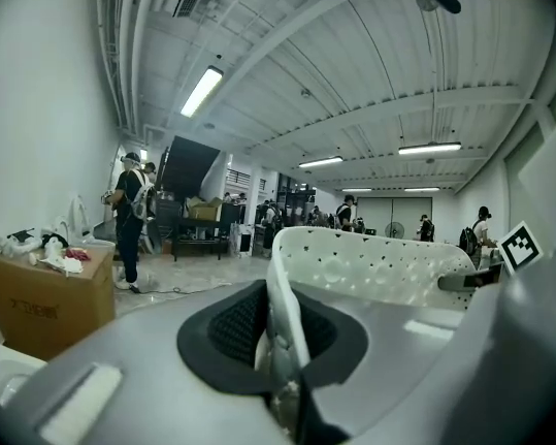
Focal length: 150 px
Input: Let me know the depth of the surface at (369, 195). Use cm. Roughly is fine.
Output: 549 cm.
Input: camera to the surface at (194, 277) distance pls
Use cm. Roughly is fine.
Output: 222 cm.
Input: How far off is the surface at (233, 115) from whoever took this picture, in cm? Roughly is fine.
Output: 244 cm.
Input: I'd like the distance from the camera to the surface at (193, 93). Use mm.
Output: 1404 mm.
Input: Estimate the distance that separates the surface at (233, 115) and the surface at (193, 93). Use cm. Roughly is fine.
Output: 114 cm.
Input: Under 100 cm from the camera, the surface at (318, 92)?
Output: No.
